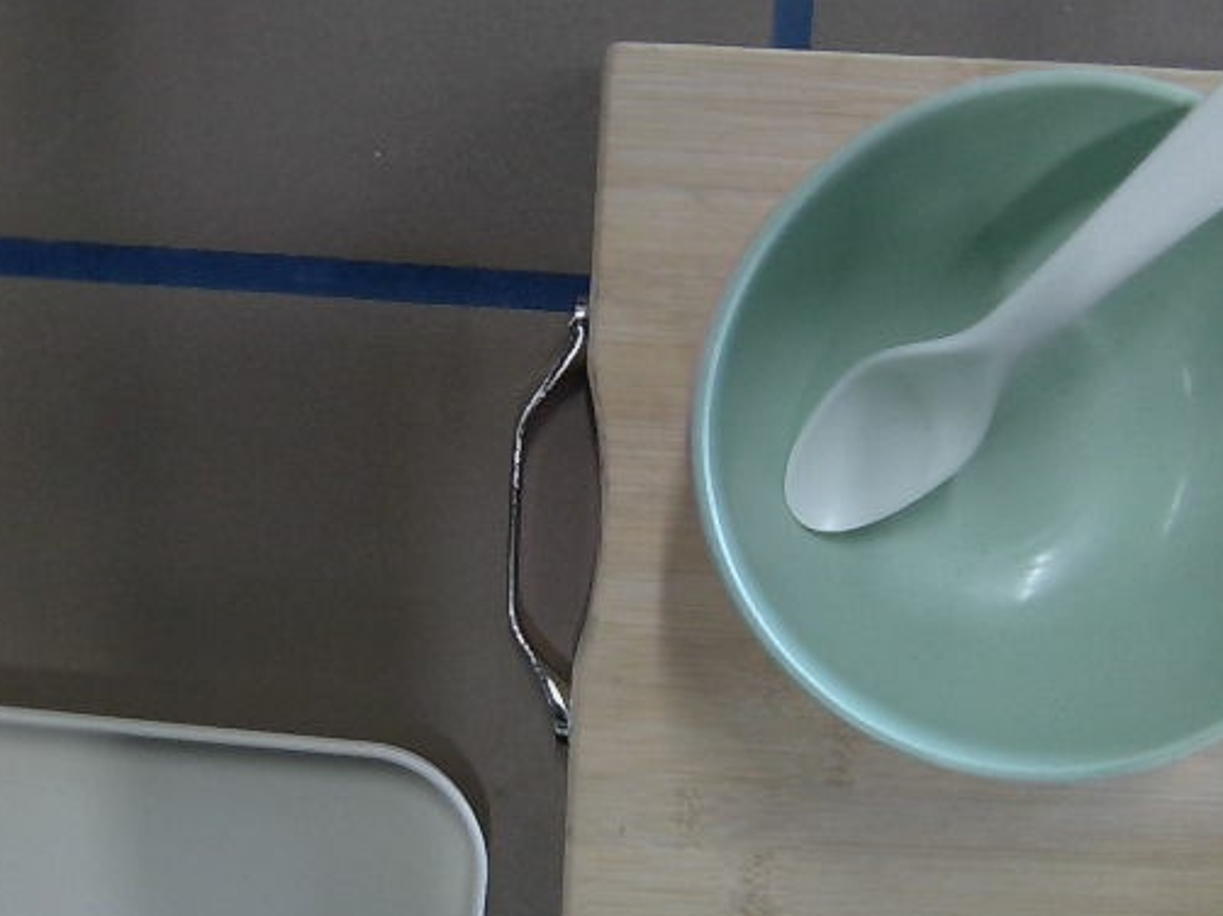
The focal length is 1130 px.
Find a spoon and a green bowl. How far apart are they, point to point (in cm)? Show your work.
Spoon: pixel (905, 420), depth: about 25.1 cm
Green bowl: pixel (1136, 568), depth: about 25.2 cm
Gap in the image plane: about 6.2 cm
Depth gap = 25.2 - 25.1 = 0.1 cm
Distance = sqrt(gap in the image plane^2 + depth gap^2) = sqrt(6.2^2 + 0.1^2) = 6.2 cm
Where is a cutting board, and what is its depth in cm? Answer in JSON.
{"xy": [746, 836], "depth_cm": 29.9}
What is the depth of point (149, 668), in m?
0.309
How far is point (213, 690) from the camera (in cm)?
31.0
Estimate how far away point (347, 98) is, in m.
0.292
